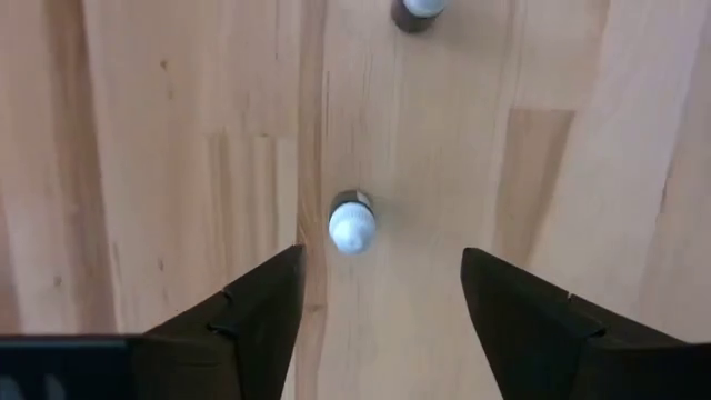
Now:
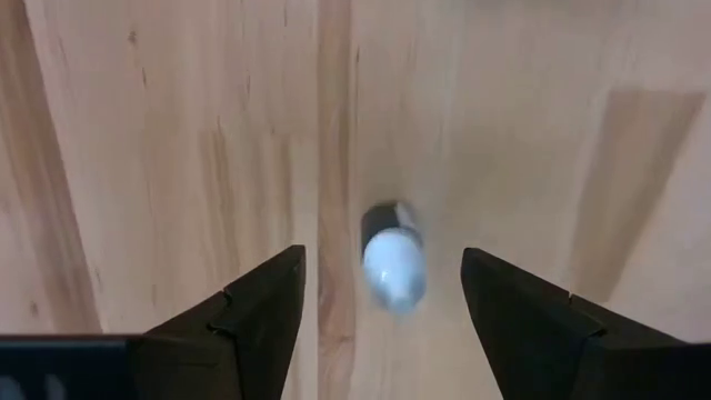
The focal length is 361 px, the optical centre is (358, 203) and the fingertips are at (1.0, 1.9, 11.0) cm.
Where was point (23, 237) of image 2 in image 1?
[58, 219]
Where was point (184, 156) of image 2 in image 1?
[195, 153]
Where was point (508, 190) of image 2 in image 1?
[442, 184]
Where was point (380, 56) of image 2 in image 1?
[344, 79]
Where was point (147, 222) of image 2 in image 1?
[161, 206]
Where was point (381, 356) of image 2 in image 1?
[348, 324]
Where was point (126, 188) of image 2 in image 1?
[147, 180]
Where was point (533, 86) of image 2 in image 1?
[455, 105]
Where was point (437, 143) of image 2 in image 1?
[387, 149]
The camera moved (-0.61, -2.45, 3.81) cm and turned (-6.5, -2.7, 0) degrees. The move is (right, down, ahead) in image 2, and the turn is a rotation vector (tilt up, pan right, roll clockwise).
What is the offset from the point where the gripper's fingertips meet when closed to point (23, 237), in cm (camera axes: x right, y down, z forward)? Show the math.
In image 1: (58, 219)
Lens distortion: small
Corrected for the turn = (58, 219) rotated by (6.5, 2.7, 0) degrees = (85, 178)
Parallax in x = 85 - 23 = 62 px
Pixels from centre = 85 - 358 = -273 px
Depth = (focal length * move right - pixels from centre * move ahead) / parallax = (361 * (-0.61) - (-273) * 3.81) / 62 = (-220.21 - (-1040.13)) / 62 = 819.92 / 62 = 13.2 cm
Right of the camera: about -12.4 cm
Down from the camera: about 1.3 cm
Offset = (right, down, depth) - fingertips = (-12.4, 1.3, 13.2) - (1.0, 1.9, 11.0) = (-13.4, -0.6, 2.2) cm
If I closed now, would that point be between the fingertips? no
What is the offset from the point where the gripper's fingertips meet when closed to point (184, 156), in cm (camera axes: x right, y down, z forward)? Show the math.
In image 1: (195, 153)
Lens distortion: small
Corrected for the turn = (195, 153) rotated by (6.5, 2.7, 0) degrees = (212, 112)
Parallax in y = 112 - 156 = -44 px
Pixels from centre = 112 - 203 = -91 px
Depth = (focal length * move down - pixels from centre * move ahead) / parallax = (361 * (-2.45) - (-91) * 3.81) / (-44) = (-884.45 - (-346.71)) / (-44) = -537.74 / (-44) = 12.2 cm
Right of the camera = (x - centre x) * depth / focal length = (184 - 358) * 12.2 / 361 = -5.9 cm
Down from the camera = (y - centre y) * depth / focal length = (156 - 203) * 12.2 / 361 = -1.6 cm
Offset = (right, down, depth) - fingertips = (-5.9, -1.6, 12.2) - (1.0, 1.9, 11.0) = (-6.9, -3.5, 1.2) cm
If I closed now, would that point be between the fingertips? no
